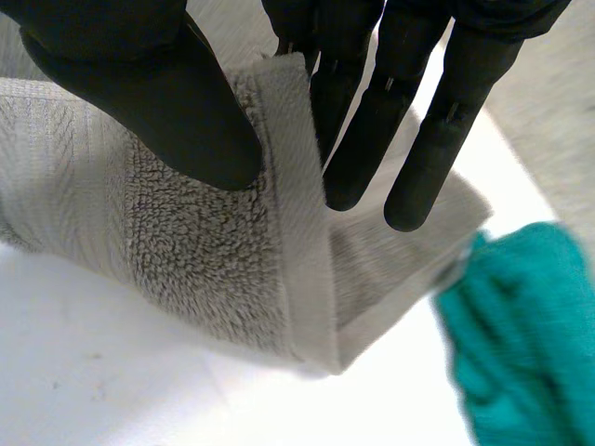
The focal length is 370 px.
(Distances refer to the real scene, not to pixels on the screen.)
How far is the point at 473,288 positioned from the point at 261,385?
146mm

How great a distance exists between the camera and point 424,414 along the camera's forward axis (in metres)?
0.213

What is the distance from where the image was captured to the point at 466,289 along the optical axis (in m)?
0.234

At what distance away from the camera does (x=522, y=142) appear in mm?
524

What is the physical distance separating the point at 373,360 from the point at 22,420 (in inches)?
6.34

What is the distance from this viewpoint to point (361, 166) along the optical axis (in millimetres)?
143

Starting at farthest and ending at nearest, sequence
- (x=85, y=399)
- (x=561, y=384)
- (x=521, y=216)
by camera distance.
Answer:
(x=521, y=216) > (x=561, y=384) > (x=85, y=399)

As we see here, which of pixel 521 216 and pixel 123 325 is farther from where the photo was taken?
pixel 521 216

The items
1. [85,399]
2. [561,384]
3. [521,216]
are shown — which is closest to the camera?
[85,399]

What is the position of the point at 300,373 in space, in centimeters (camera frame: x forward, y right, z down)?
(17.8, 0.3, 7.5)

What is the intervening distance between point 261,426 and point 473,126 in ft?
1.488

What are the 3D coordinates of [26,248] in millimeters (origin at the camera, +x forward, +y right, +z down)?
(133, -98, 11)

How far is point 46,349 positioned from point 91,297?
2.2cm

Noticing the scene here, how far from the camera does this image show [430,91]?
431 mm

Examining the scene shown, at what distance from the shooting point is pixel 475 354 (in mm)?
231

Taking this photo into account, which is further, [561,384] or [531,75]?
[531,75]

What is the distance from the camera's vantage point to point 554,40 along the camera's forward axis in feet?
1.514

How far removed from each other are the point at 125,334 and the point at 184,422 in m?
0.041

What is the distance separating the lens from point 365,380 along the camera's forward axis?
0.652ft

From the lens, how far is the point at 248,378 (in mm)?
162

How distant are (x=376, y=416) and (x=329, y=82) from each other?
0.168 m

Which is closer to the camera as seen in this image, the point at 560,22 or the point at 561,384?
the point at 561,384

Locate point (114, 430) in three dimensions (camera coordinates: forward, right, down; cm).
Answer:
(12.7, -6.3, 7.4)
